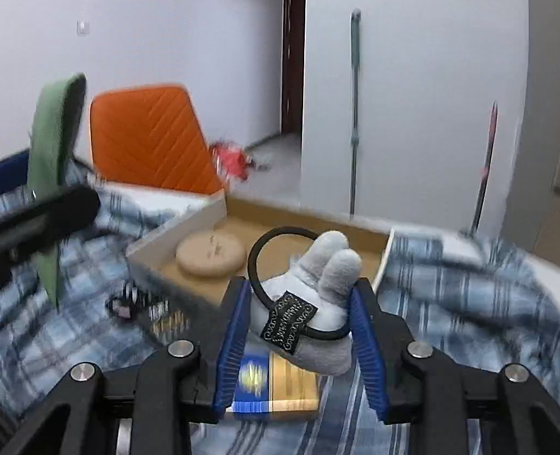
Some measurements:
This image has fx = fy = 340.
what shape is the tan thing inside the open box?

It's round, like a disc.

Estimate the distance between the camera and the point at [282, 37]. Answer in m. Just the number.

3.77

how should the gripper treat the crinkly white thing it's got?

Hold it with a light, steady grip so it doesn't get crushed or slip out.

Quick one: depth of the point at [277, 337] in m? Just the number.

0.11

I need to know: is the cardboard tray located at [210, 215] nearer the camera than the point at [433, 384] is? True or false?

False

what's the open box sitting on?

the blue and white patterned cloth

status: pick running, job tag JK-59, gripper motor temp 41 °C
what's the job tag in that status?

The job tag is JK-59.

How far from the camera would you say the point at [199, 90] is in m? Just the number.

2.64

